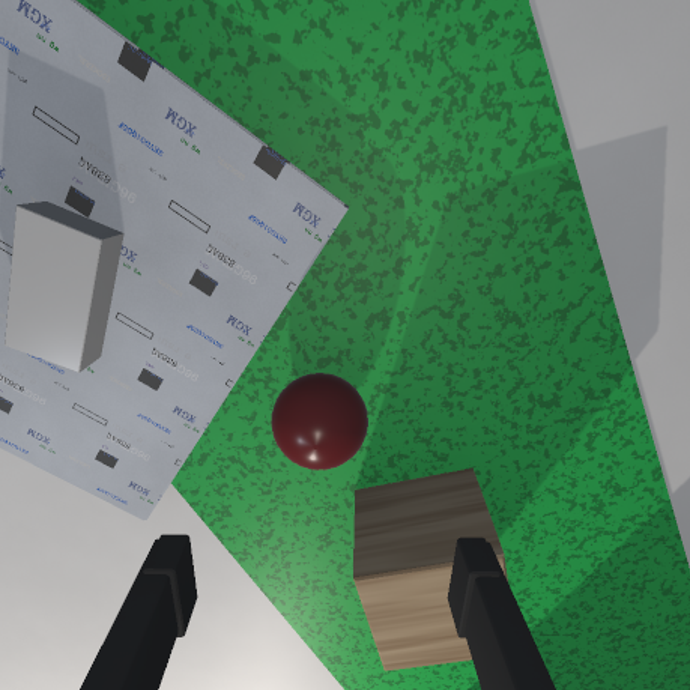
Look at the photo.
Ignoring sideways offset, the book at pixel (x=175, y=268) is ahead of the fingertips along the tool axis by nine centimetres.
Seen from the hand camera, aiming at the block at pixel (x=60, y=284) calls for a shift up.
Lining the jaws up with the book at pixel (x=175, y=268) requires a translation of six centimetres left and eight centimetres up.
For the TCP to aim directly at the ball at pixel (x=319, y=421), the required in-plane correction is zero centimetres left and two centimetres up.
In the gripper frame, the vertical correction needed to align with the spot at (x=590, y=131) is thirteen centimetres up.
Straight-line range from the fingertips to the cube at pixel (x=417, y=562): six centimetres.
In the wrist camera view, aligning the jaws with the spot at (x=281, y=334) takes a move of two centimetres left and five centimetres up.
